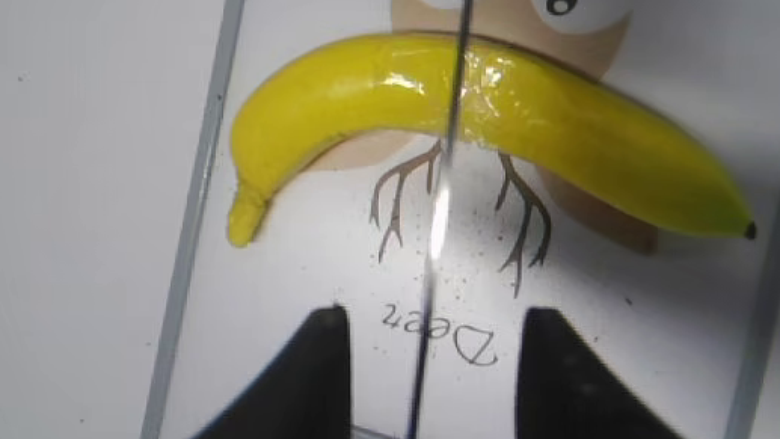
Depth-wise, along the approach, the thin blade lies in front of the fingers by 15.0 centimetres.
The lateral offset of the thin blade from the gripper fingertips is 0.6 centimetres to the right.
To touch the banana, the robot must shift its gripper 3.3 centimetres to the right, 0.4 centimetres up and 12.8 centimetres forward.
